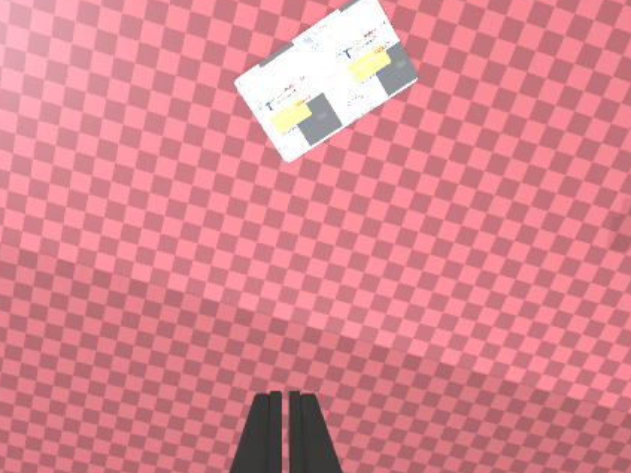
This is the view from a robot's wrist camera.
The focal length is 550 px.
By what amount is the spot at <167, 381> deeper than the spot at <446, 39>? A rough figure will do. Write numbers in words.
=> Six centimetres.
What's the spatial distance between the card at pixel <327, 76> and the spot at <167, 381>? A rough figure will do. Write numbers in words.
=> Twenty-two centimetres.
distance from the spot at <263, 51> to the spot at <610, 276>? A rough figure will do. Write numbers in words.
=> Twenty-five centimetres.
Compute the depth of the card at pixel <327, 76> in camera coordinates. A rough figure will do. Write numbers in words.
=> Thirty centimetres.
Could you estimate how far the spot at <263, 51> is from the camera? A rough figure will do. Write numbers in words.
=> Twenty-nine centimetres.
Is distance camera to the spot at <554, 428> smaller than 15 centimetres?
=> Nope.
